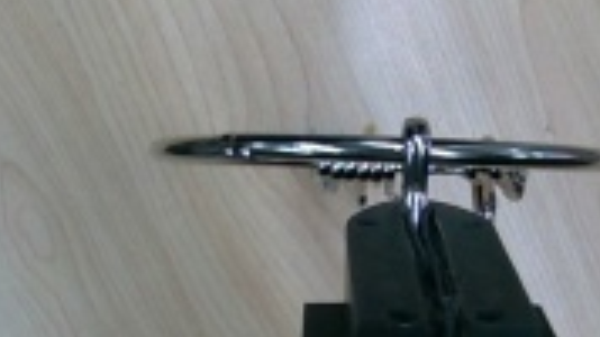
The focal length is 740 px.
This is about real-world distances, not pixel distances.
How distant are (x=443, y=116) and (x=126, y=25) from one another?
137mm

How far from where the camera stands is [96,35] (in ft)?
1.030

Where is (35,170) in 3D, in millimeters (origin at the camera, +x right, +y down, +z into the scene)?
(-109, 1, 312)

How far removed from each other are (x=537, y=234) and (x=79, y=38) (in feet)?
0.685

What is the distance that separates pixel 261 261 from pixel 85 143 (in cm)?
8.8

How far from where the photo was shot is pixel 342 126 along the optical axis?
1.013 ft

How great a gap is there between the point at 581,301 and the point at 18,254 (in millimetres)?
238

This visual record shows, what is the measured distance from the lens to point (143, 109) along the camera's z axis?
31.2 cm

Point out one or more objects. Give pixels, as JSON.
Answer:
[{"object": "key ring", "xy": [389, 153]}]

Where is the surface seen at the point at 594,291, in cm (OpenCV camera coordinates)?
(12.6, 5.3, 30.3)

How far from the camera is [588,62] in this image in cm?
30.7

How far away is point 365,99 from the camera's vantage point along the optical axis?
12.17 inches

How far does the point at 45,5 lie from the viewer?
1.034 feet

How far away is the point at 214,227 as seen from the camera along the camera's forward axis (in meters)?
0.309

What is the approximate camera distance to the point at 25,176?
0.312 meters
